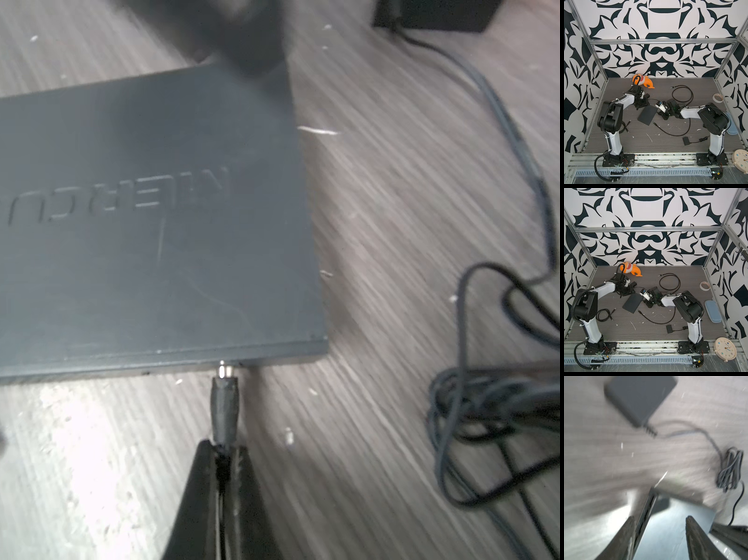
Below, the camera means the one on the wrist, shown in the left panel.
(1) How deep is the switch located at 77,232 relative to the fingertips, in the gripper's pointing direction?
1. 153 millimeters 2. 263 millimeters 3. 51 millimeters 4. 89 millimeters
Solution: 3
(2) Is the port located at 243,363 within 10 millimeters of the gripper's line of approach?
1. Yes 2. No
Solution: 2
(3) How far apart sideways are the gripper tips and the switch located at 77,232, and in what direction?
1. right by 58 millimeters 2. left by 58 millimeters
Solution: 2
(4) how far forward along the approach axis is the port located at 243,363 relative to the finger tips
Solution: 10 millimeters
